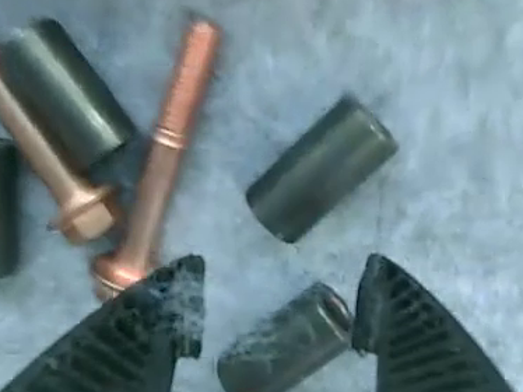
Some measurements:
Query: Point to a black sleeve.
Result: x=284, y=345
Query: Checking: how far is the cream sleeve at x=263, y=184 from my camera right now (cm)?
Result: I don't see the cream sleeve anywhere in the frame.
